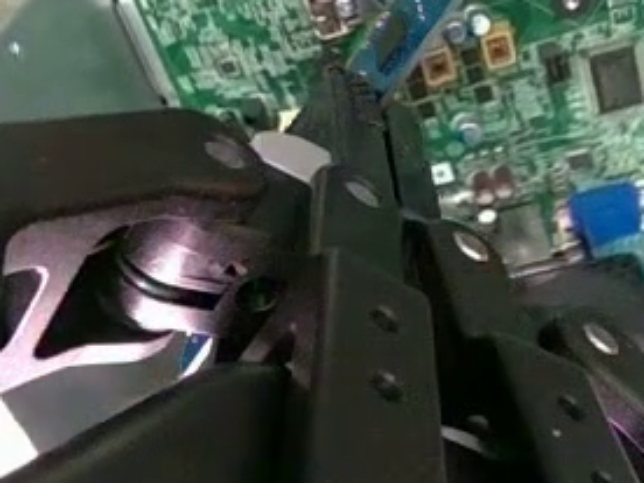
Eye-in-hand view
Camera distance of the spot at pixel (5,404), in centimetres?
Roughly 18.0 cm from the viewpoint.
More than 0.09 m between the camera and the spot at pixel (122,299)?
Yes.
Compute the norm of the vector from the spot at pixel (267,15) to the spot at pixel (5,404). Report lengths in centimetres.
Around 14.8 cm, point to point.
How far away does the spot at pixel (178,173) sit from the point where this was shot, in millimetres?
Around 109 mm.
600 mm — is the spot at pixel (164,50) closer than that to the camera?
Yes.
